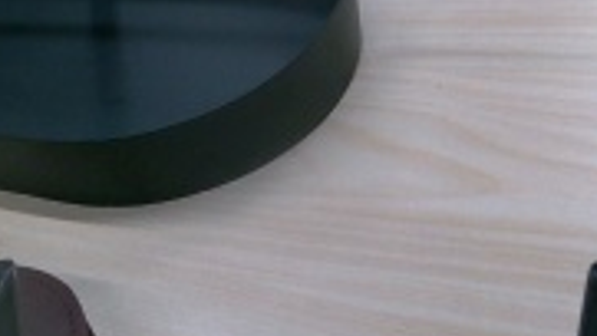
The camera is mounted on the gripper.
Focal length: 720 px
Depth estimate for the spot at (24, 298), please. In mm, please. I'd say 178mm.
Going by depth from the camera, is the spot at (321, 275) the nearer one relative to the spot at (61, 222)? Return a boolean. true
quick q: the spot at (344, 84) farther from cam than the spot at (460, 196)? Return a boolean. true
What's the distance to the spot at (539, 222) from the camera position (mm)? The depth is 204mm.
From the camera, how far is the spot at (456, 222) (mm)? 209mm or so.
